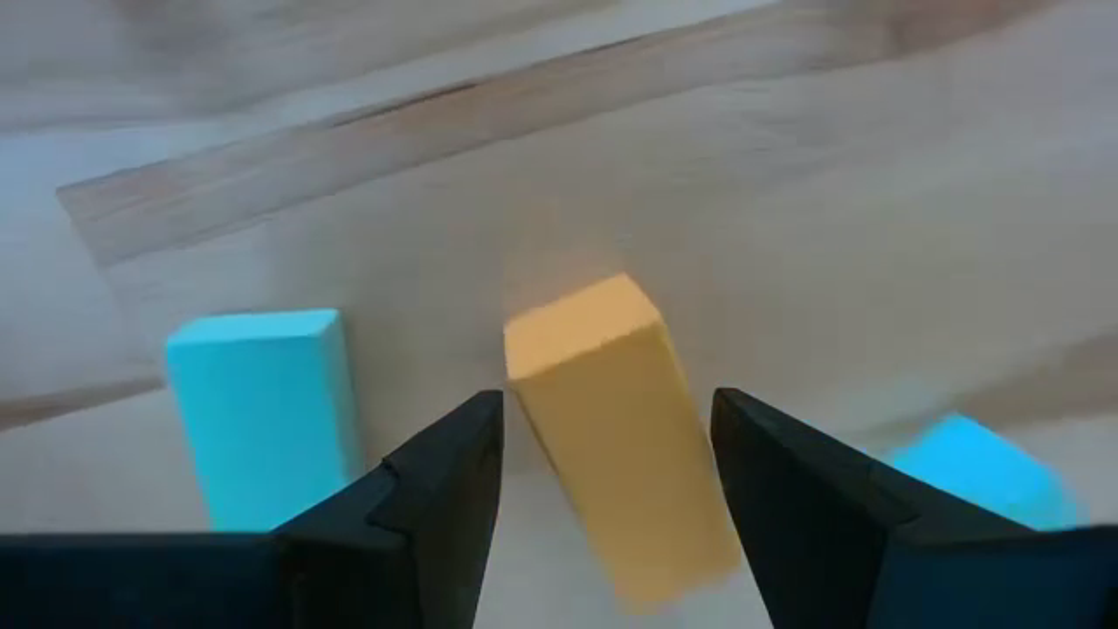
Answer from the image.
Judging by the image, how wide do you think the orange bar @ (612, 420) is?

around 27 millimetres

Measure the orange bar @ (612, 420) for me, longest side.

around 65 millimetres

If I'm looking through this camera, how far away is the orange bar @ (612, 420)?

around 101 millimetres

